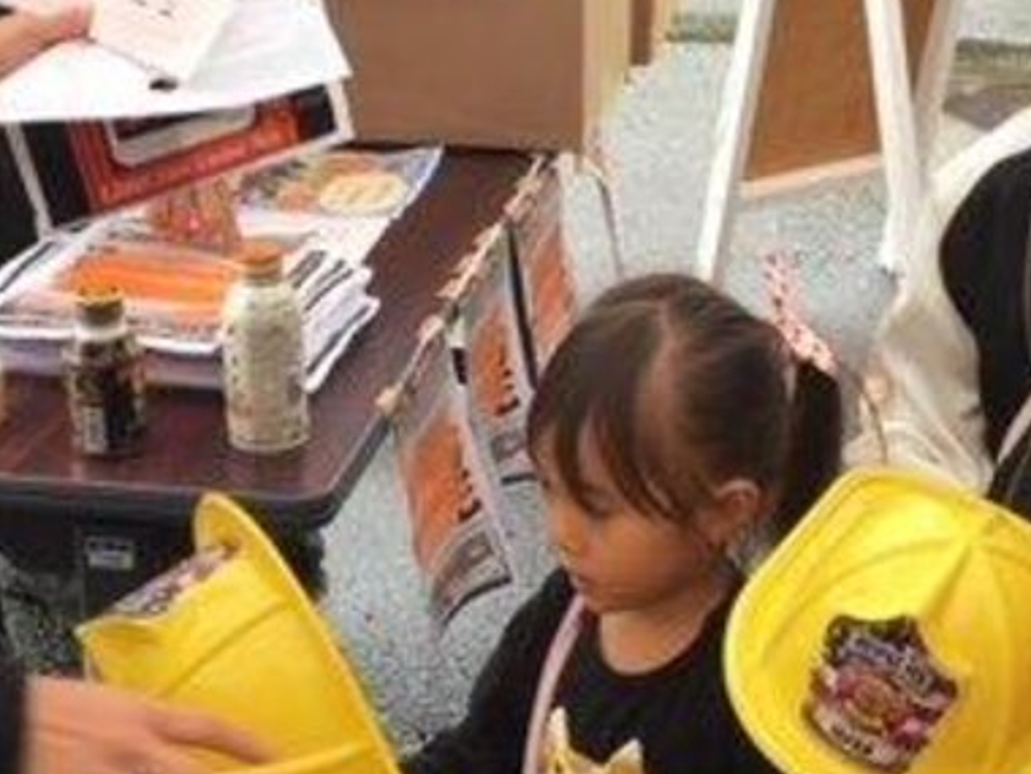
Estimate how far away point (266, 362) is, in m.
2.34
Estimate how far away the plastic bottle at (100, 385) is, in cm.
236.7
